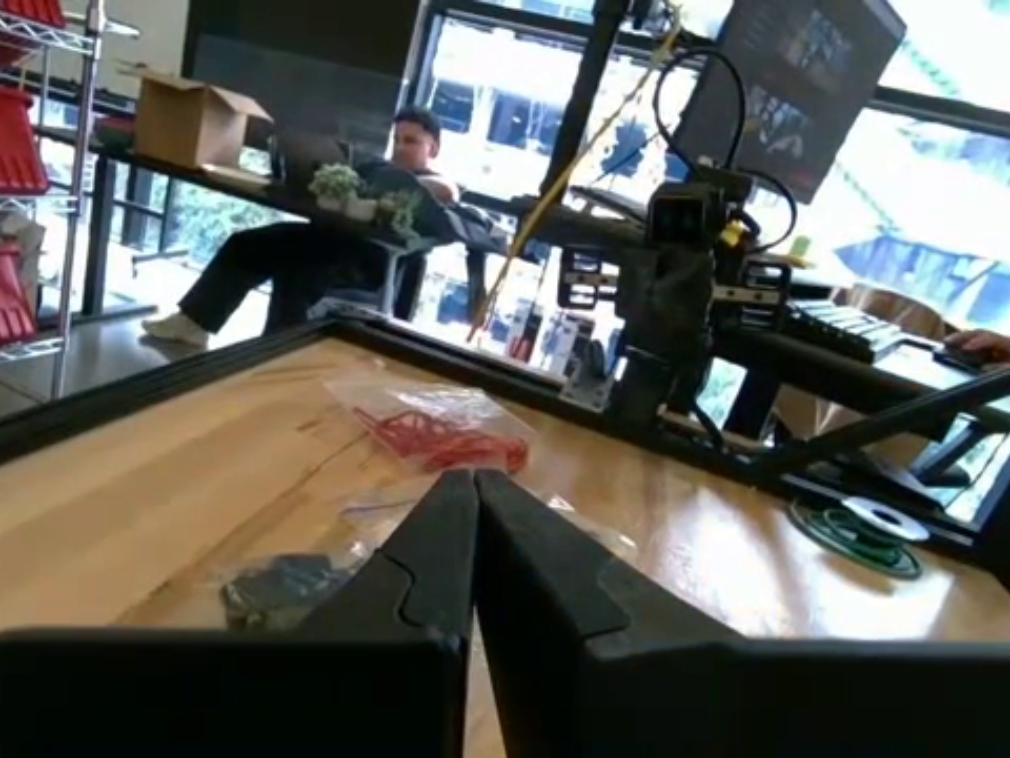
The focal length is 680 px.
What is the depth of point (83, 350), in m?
2.863
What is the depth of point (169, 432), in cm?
50.0
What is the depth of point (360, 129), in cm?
272.3
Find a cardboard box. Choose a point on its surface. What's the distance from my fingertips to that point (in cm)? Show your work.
Where the fingertips would meet: pixel (476, 504), depth ~ 11.0 cm
Cardboard box: pixel (192, 114), depth ~ 227.1 cm
Forward = object depth - fingertip depth = 227.1 - 11.0 = 216.1 cm
Right of the fingertips ~ -74.8 cm
Down from the fingertips ~ -92.3 cm
Straight-line distance = sqrt(forward**2 + right**2 + down**2) = sqrt(216.1**2 + (-74.8)**2 + (-92.3)**2) = 246.6 cm
